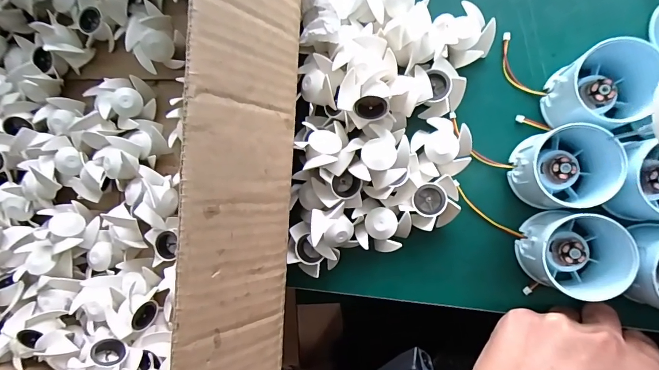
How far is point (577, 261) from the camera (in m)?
0.217
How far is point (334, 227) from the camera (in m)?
0.264
